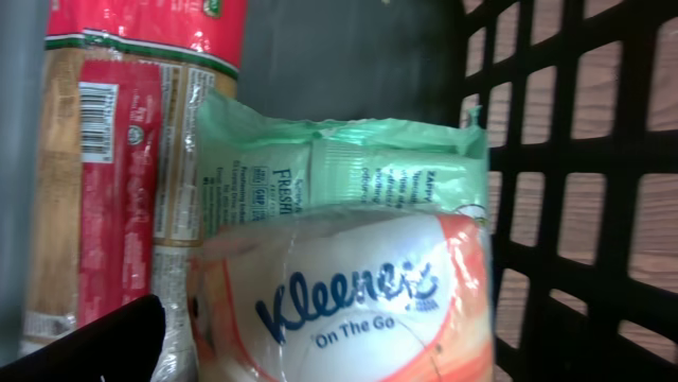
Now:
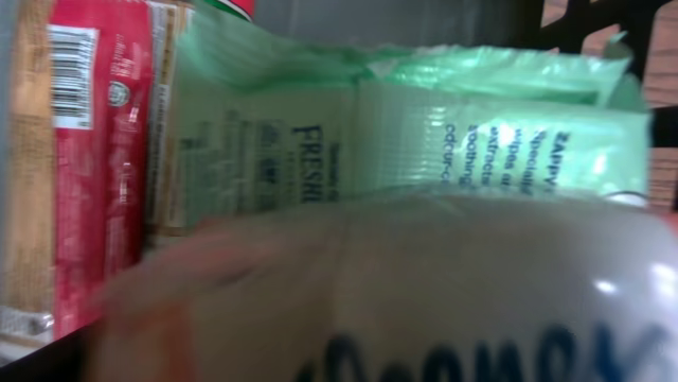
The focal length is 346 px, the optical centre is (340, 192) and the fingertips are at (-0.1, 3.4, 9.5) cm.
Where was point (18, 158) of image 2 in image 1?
[47, 186]
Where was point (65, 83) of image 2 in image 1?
[92, 127]
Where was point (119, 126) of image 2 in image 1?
[135, 160]
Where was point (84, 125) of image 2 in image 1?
[107, 160]
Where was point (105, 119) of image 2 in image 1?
[124, 155]
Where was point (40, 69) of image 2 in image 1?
[67, 114]
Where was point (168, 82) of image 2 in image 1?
[174, 124]
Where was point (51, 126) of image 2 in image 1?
[79, 161]
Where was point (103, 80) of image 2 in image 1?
[123, 124]
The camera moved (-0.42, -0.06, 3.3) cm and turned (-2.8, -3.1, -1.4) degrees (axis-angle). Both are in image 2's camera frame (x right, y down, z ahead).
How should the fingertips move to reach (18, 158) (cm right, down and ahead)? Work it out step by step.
Match in image 1: (47, 186)
Lens distortion: small
Corrected for the turn = (47, 186) rotated by (2.8, 3.1, 1.4) degrees = (78, 163)
Parallax in x = 78 − 18 = 60 px
Pixels from centre = 78 − 340 = -262 px
Depth = (focal length × move right − pixels from centre × move ahead) / parallax = (346 × (-0.42) − (-262) × 3.3) / 60 = (-145.32 − (-864.6)) / 60 = 719.28 / 60 = 12.0 cm
Right of the camera = (x − centre x) × depth / focal length = (18 − 340) × 12.0 / 346 = -11.2 cm
Down from the camera = (y − centre y) × depth / focal length = (158 − 192) × 12.0 / 346 = -1.2 cm
From the fingertips = (right, down, depth) − fingertips = (-11.2, -1.2, 12.0) − (-0.1, 3.4, 9.5) = (-11.1, -4.6, 2.5) cm
Between the fingers? no
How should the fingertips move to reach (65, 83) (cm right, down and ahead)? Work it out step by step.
Match in image 1: (92, 127)
Lens distortion: small
Corrected for the turn = (92, 127) rotated by (2.8, 3.1, 1.4) degrees = (119, 106)
Parallax in x = 119 − 65 = 54 px
Pixels from centre = 119 − 340 = -221 px
Depth = (focal length × move right − pixels from centre × move ahead) / parallax = (346 × (-0.42) − (-221) × 3.3) / 54 = (-145.32 − (-729.3)) / 54 = 583.98 / 54 = 10.8 cm
Right of the camera ≈ -8.7 cm
Down from the camera ≈ -3.5 cm
From the fingertips = (right, down, depth) − fingertips = (-8.7, -3.5, 10.8) − (-0.1, 3.4, 9.5) = (-8.6, -6.9, 1.3) cm
Between the fingers? no
